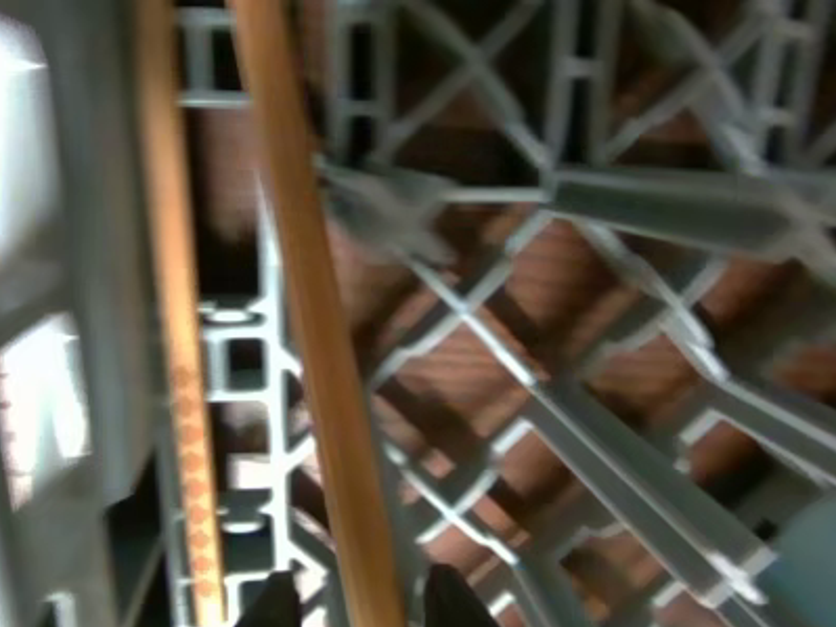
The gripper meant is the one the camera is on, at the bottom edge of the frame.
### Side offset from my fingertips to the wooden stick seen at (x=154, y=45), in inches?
left 1.6 inches

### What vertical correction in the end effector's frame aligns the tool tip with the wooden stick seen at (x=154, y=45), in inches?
up 2.9 inches

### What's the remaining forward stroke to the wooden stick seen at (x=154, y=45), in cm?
roughly 7.5 centimetres

